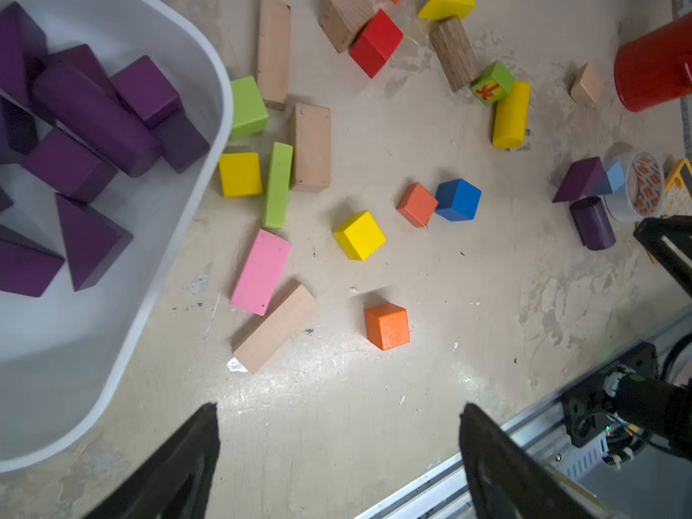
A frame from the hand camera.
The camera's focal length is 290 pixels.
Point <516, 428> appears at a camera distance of 35.4 cm.
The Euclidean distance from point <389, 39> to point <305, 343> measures 25.5 cm.
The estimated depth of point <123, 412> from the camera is 21.4 cm.
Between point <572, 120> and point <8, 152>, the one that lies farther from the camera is point <572, 120>.
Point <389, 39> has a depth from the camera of 24.1 cm.
